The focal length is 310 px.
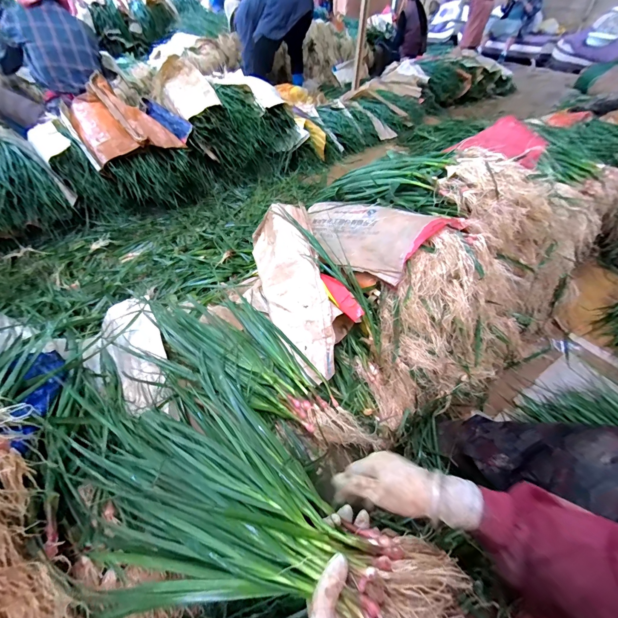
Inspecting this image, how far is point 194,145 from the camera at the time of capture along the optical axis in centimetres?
150.8

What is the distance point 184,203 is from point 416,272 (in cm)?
129.6

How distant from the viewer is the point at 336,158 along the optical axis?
7.408 feet

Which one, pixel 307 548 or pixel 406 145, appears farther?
pixel 406 145

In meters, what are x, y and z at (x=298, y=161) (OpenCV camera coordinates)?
(-0.066, -0.939, 1.999)

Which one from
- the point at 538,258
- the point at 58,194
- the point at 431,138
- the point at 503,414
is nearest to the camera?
the point at 538,258

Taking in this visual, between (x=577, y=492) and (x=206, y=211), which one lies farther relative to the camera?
(x=206, y=211)

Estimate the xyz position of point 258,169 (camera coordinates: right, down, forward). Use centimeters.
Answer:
(-28.1, -77.5, 175.0)

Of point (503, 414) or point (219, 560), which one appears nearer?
point (219, 560)

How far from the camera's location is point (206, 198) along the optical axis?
1603 mm

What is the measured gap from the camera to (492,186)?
68.8cm

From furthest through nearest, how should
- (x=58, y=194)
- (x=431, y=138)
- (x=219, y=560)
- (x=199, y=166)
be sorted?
(x=431, y=138) → (x=199, y=166) → (x=58, y=194) → (x=219, y=560)

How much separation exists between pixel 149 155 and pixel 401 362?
1.376 m

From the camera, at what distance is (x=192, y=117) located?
4.829 ft

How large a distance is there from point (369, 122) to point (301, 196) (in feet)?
4.258

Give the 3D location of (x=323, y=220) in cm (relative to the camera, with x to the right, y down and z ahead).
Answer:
(3.9, -23.9, 85.5)

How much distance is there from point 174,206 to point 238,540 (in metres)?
1.501

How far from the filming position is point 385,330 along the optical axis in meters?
0.700

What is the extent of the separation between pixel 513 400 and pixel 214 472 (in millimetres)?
913

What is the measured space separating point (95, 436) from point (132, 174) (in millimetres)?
1249

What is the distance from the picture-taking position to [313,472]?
1.763ft

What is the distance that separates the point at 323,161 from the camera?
2090mm

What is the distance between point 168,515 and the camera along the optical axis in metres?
0.373
